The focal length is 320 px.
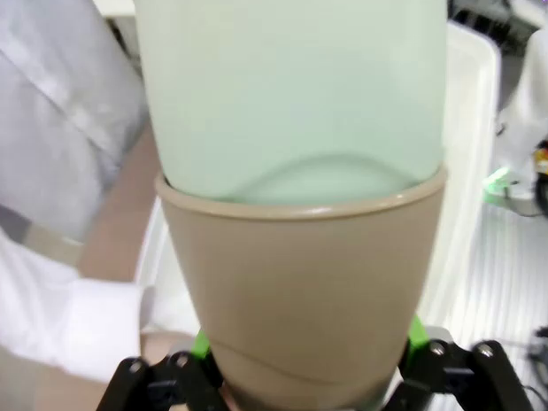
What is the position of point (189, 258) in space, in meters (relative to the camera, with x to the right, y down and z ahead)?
(-0.020, 0.012, 0.074)

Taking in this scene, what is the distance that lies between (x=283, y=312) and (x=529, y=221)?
2.961 ft

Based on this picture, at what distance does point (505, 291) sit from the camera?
58.5 centimetres

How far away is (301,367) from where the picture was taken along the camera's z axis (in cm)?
7.7

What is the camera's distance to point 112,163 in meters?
0.60

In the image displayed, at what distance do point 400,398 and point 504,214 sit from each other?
2.670 feet

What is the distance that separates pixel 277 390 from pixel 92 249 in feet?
1.74

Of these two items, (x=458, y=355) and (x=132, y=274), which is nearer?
(x=458, y=355)

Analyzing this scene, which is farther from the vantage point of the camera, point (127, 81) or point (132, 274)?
point (127, 81)

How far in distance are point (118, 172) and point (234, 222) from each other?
0.65m

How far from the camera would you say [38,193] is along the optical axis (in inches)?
19.38

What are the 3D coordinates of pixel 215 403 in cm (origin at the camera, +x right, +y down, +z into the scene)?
(-1.6, 5.5, 7.6)

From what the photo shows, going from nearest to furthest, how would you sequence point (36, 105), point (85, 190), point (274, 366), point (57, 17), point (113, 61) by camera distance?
point (274, 366) → point (57, 17) → point (36, 105) → point (113, 61) → point (85, 190)

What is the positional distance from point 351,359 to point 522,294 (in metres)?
0.77

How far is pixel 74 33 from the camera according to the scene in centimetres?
38.1

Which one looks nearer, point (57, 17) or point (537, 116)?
point (57, 17)

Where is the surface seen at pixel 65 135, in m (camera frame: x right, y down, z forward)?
(-0.371, -0.124, 0.477)

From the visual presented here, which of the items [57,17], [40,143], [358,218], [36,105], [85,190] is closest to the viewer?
[358,218]

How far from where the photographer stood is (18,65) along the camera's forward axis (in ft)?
1.00

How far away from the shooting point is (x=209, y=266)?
7.0cm

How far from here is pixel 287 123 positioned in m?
0.06

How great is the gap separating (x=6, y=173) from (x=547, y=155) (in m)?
1.26

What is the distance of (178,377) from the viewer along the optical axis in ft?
0.29
